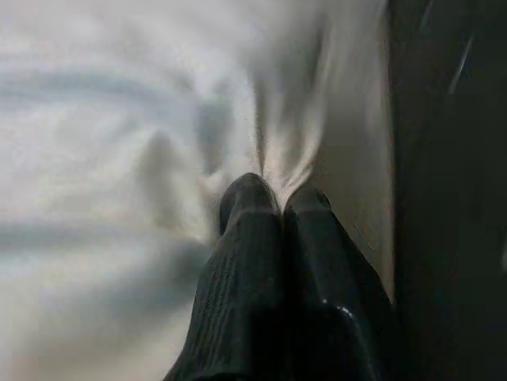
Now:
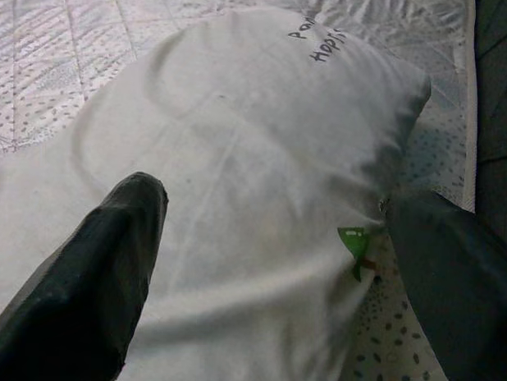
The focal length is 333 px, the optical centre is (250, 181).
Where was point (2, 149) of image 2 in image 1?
out of view
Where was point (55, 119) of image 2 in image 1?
out of view
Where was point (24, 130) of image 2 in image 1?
out of view
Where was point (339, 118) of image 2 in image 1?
hidden
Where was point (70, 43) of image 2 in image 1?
out of view
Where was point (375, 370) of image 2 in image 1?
out of view
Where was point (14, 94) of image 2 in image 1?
out of view
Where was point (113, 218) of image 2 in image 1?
on the gripper
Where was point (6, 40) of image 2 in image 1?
out of view
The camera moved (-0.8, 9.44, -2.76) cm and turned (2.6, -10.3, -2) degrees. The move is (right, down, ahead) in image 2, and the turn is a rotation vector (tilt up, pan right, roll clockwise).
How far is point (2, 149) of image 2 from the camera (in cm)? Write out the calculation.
Same point in image 1: out of view, so can't triangulate
Estimated depth ≈ 44.6 cm
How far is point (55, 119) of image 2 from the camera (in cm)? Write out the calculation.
Same point in image 1: out of view, so can't triangulate
Estimated depth ≈ 48.3 cm
